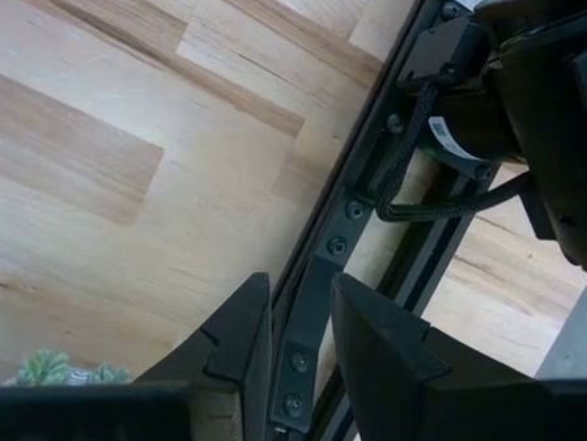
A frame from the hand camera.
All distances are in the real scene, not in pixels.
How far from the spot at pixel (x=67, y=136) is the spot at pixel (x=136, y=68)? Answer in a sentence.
Measured point to point, the spot at pixel (x=136, y=68) and the spot at pixel (x=67, y=136) are 0.046 m apart.
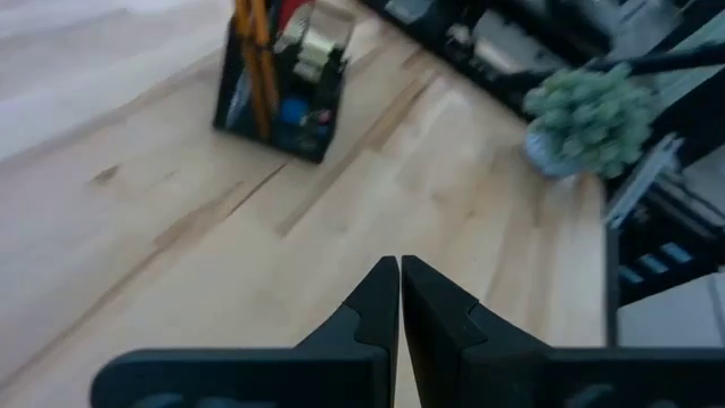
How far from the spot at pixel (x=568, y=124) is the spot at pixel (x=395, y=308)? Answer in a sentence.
Measured point to point, the spot at pixel (x=395, y=308) and the spot at pixel (x=568, y=124) are 0.470 m apart.
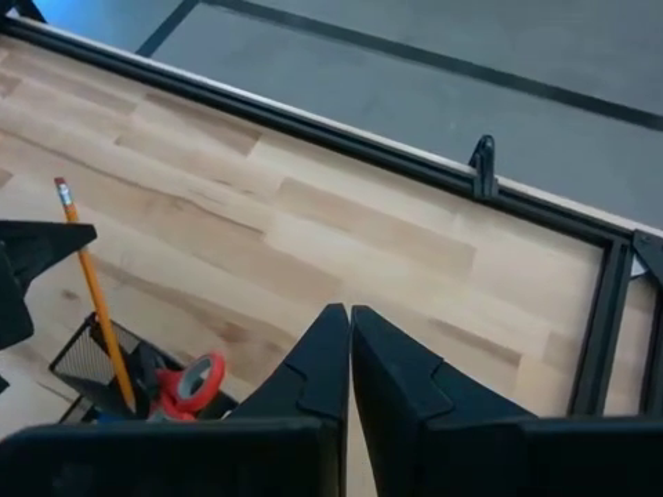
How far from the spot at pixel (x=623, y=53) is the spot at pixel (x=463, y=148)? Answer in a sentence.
Measured point to point, the spot at pixel (x=463, y=148) and the spot at pixel (x=623, y=53) are 0.890 m apart.
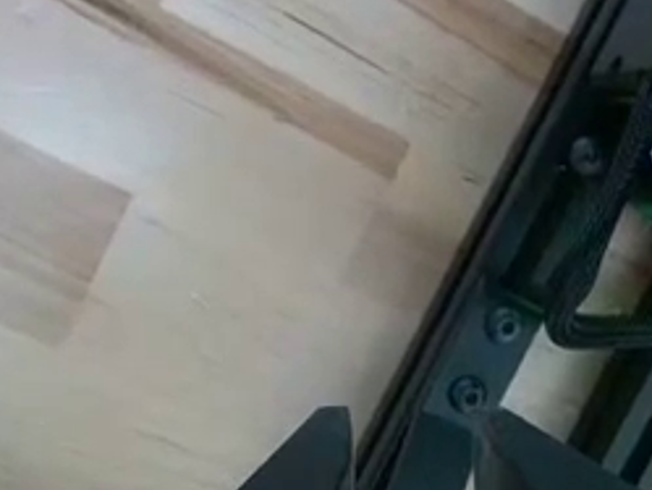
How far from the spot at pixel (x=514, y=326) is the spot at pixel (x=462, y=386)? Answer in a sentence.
Measured point to point, the spot at pixel (x=462, y=386) and the spot at pixel (x=514, y=326) are 0.019 m apart.
